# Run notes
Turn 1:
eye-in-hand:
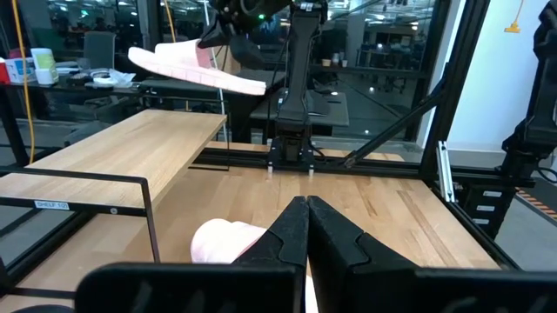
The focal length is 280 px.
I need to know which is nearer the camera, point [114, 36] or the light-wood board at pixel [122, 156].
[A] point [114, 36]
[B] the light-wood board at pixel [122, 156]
B
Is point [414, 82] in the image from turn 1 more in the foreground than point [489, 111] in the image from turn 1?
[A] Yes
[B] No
B
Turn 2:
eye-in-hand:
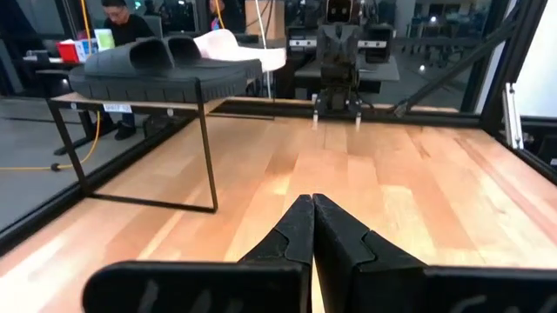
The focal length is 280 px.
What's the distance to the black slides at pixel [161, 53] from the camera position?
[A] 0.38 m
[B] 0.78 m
A
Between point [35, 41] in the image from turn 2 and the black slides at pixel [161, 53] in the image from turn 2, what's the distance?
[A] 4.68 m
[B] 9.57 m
A
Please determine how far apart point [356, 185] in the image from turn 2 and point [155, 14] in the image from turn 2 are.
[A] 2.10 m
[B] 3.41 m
B
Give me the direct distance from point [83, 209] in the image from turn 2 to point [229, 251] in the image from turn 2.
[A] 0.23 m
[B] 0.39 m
A
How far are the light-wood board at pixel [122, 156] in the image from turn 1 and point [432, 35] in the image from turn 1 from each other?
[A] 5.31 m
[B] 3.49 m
B
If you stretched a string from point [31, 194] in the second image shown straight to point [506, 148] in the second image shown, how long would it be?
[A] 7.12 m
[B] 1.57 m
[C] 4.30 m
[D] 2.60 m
D
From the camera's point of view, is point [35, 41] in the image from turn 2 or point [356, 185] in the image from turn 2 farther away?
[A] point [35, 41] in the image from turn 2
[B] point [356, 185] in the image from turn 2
A
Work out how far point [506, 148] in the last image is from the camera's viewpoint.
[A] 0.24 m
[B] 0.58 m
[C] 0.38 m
B
